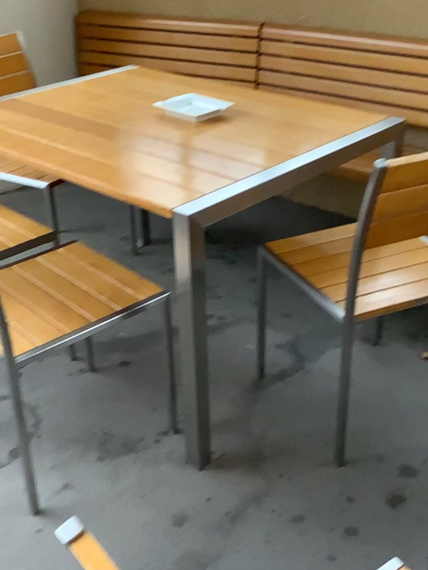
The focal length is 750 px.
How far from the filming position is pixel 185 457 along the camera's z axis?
200 centimetres

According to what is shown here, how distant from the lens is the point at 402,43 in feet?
9.62

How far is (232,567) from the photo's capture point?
1696 mm

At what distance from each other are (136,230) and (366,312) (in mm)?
1557

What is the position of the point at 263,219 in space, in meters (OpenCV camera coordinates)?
(0.22, -0.28, 3.31)

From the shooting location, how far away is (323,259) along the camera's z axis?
2.14 meters

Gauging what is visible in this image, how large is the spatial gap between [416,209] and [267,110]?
30.7 inches

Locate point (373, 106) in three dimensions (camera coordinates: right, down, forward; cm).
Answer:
(63, -70, 299)

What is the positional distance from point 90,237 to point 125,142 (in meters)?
1.20

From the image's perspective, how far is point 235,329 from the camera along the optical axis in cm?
261

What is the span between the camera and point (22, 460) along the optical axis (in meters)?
1.95

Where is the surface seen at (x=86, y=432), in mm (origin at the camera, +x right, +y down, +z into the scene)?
(-359, 416, 2105)

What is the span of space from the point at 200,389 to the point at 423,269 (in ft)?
2.14

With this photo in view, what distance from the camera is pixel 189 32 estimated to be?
3.53 metres

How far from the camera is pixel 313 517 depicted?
1.82 meters

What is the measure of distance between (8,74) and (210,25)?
1065 millimetres

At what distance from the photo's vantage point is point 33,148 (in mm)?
2079

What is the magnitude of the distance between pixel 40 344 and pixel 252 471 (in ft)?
2.20
